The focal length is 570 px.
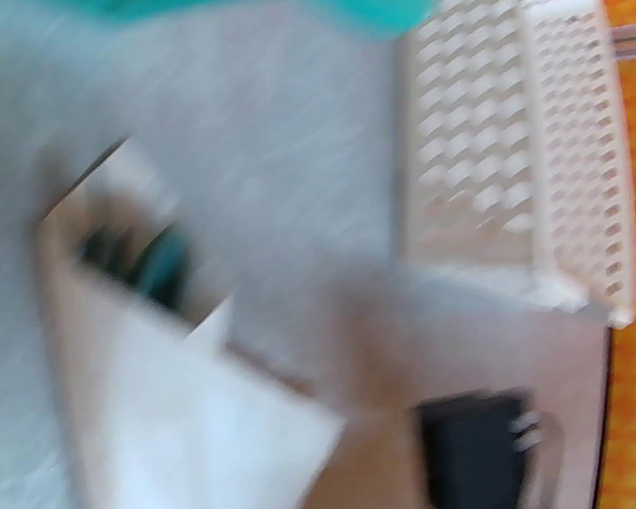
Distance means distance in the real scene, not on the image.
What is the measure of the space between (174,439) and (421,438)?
9.4 centimetres

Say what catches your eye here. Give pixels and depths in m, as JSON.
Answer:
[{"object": "utensils", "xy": [147, 263], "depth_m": 0.178}]

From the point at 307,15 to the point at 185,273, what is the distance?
0.467 ft

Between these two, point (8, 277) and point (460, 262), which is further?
point (460, 262)

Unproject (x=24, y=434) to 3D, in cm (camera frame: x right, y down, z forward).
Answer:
(-8.8, 5.3, 14.8)

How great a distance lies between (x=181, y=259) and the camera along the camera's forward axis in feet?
0.621

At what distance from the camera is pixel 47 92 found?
16.2cm

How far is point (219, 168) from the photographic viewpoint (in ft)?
0.695

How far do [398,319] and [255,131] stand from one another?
12.4 cm

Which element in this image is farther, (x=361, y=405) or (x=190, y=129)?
(x=361, y=405)

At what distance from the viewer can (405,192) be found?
293 mm

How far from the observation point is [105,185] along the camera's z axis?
17.6 centimetres

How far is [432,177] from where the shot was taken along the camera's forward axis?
0.281 meters

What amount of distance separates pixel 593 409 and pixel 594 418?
0.015 m

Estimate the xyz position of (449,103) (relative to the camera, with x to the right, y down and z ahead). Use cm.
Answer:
(6.7, -7.7, 28.0)

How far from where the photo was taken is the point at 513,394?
19.4 centimetres

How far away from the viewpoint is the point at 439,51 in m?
0.288

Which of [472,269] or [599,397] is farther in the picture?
[599,397]
